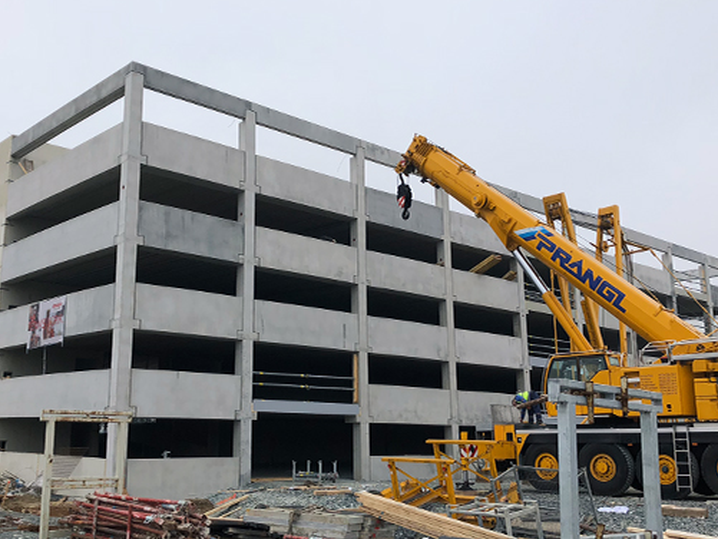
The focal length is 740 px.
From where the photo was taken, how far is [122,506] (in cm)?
1189

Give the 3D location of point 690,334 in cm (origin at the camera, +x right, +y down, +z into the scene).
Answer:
(759, 150, 1682)

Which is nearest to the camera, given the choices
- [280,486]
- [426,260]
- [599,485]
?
[599,485]

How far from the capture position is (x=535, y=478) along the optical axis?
1894cm

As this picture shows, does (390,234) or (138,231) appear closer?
(138,231)

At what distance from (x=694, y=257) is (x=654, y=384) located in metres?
30.8

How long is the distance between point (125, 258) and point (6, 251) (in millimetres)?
8151

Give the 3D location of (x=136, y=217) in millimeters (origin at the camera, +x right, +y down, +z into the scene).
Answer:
(-6462, -1518, 21565)

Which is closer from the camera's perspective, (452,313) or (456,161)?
(456,161)

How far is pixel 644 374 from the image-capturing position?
1737 centimetres

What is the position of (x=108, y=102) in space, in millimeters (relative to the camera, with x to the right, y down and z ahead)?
(-7928, -5273, 23532)

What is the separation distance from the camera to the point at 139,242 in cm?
2145

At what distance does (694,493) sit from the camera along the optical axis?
18206mm

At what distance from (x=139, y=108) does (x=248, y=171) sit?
3898mm

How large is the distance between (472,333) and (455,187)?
1058 cm

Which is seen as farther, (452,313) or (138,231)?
(452,313)

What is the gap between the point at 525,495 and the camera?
17727mm

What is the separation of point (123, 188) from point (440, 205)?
13.5 meters

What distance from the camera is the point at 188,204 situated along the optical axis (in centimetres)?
2718

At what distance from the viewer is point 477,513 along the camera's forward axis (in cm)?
1210

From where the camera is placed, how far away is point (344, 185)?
87.7ft

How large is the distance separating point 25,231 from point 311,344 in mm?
11874

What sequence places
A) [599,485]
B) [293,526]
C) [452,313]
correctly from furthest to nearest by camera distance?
[452,313], [599,485], [293,526]
